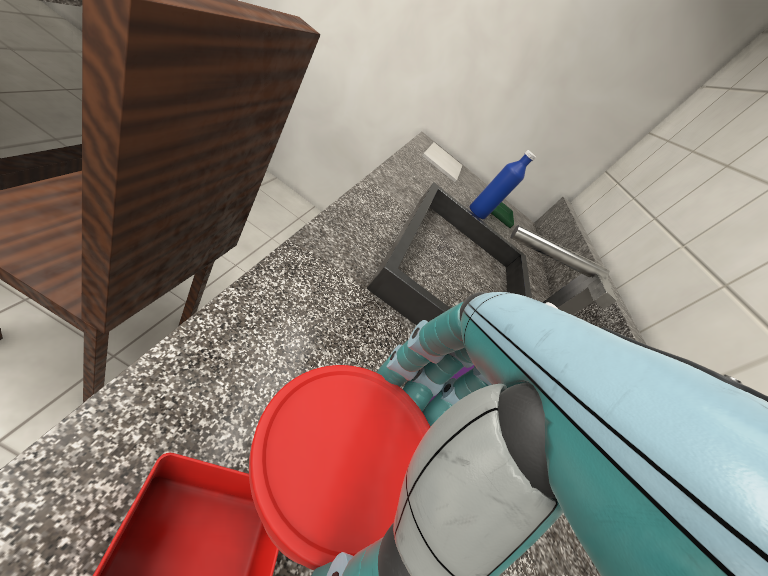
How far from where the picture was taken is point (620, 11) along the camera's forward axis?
1545 millimetres

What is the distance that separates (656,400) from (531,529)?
42 millimetres

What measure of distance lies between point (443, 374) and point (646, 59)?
86.16 inches

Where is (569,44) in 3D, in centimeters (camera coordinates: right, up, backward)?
(92.1, 120.8, -165.4)

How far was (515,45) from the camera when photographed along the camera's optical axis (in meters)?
1.713

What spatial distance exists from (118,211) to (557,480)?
69.8 cm

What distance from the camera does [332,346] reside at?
0.625m

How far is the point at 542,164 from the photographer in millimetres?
1964

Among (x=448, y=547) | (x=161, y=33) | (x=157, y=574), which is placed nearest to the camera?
(x=448, y=547)

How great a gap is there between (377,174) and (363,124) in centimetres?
107.4

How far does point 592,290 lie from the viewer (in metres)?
0.917

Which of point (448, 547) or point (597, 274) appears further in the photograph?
point (597, 274)

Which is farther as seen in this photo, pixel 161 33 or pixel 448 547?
pixel 161 33

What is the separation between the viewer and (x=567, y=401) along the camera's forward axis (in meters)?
0.070

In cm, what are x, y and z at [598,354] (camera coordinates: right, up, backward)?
(4.8, -1.5, -7.5)

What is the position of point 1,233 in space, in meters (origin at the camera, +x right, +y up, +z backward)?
(-0.894, 0.127, -0.779)

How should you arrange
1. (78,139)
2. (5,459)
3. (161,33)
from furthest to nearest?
1. (78,139)
2. (5,459)
3. (161,33)

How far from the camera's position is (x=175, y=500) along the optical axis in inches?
14.47

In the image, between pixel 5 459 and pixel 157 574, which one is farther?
pixel 5 459

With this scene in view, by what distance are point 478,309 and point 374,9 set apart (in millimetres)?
2254

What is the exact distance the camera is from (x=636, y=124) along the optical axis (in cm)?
174.6

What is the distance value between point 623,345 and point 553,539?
76.0 cm

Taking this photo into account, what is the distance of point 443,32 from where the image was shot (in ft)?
5.796
